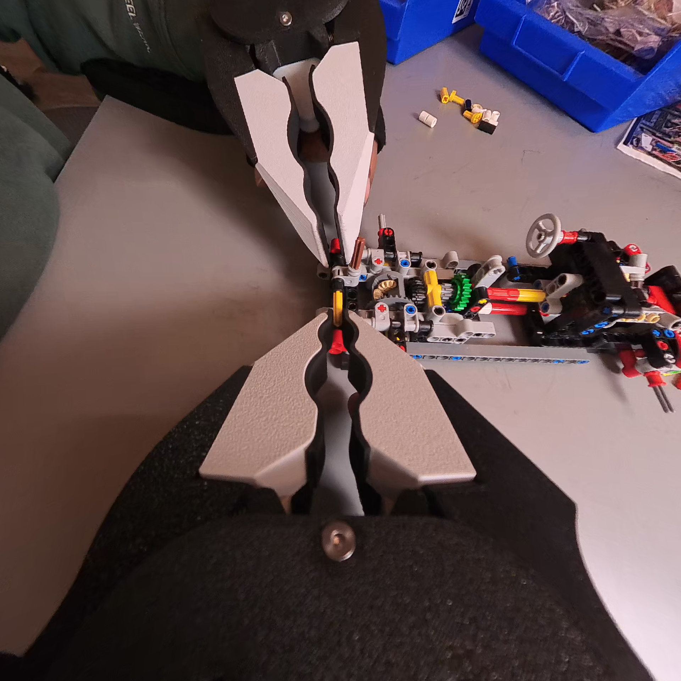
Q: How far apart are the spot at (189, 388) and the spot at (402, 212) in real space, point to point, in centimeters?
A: My estimate is 19.8 centimetres.
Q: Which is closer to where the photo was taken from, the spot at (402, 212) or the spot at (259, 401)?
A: The spot at (259, 401) is closest.
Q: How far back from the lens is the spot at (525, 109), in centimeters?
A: 31.2 centimetres.
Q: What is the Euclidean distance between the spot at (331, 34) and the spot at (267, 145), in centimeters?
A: It comes to 6.3 centimetres.
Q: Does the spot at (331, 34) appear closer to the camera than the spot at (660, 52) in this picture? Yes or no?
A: yes
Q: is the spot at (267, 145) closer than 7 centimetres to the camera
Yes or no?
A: no
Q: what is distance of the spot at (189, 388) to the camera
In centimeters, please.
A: Approximately 15.6 centimetres.
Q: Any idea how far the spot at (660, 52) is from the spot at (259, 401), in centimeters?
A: Looks like 49.7 centimetres.
